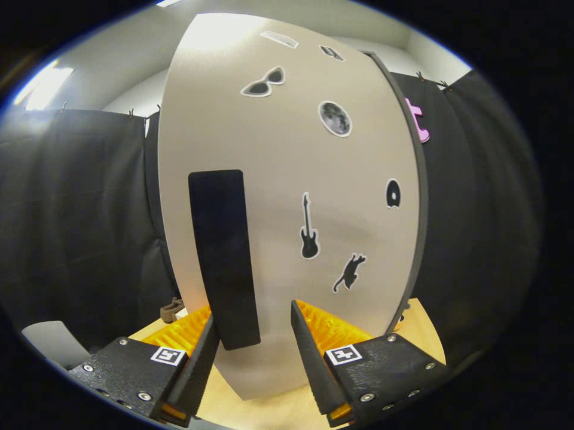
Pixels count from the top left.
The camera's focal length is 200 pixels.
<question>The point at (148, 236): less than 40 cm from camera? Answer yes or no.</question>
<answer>No.</answer>
